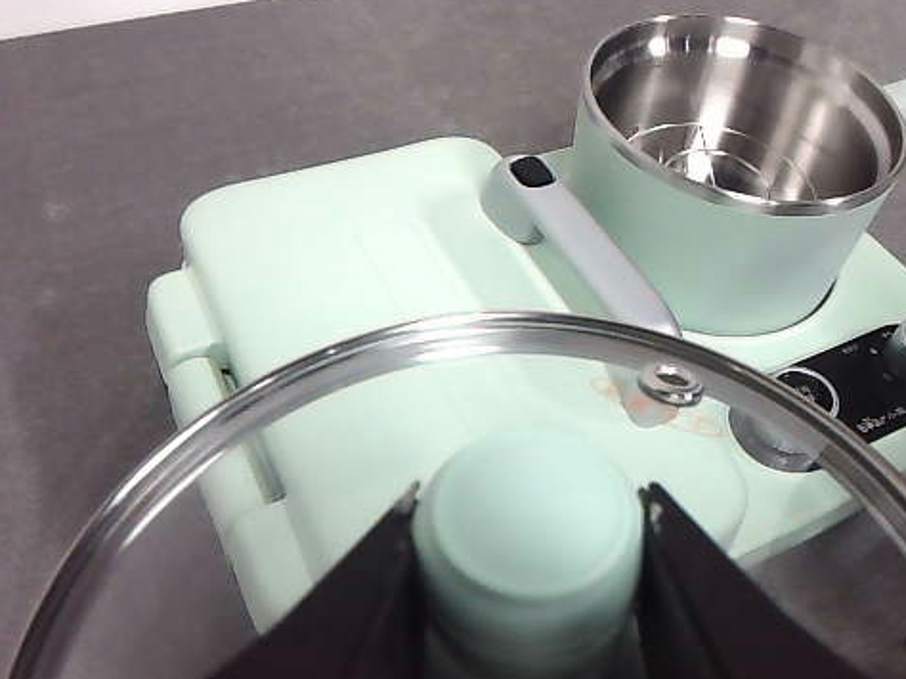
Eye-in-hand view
I'm curious how wide the mint-green steamer pot at x=738, y=152 is. [inches] Digits only. 5.5
Please tell me the depth of the mint-green steamer pot at x=738, y=152 as seen from the camera. [inches] Digits only. 19.0
